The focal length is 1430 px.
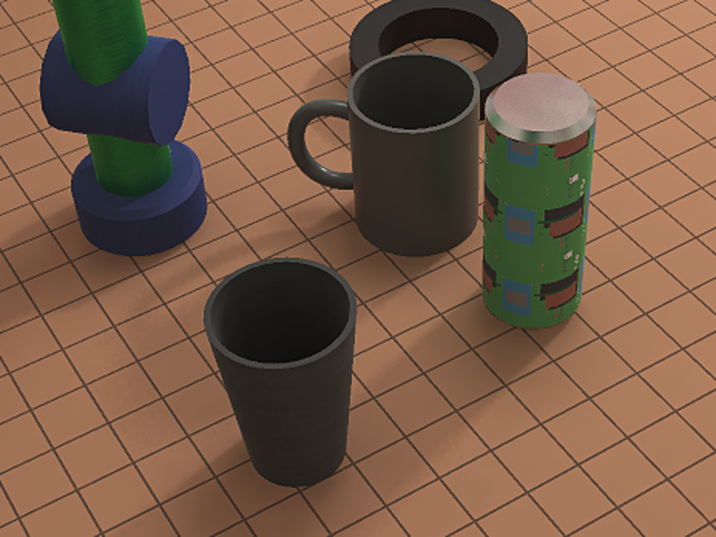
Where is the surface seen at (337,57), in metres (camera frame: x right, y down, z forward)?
(-0.014, -0.138, 0.933)

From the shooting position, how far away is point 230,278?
65.2 centimetres

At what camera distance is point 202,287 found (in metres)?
0.788

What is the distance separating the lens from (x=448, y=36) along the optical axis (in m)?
0.941

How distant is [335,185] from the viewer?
0.811 meters

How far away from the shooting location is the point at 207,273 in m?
0.796

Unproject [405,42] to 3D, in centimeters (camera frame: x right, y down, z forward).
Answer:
(3.1, -14.9, 93.8)

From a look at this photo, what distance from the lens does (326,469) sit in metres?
0.685

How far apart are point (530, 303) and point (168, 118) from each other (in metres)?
0.216

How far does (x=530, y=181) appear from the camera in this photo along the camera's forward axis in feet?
2.219

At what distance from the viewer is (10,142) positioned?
88.8cm

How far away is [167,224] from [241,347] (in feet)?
0.469

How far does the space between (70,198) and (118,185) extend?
7.1 centimetres

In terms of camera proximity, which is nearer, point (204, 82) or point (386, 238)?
point (386, 238)

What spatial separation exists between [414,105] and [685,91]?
192mm
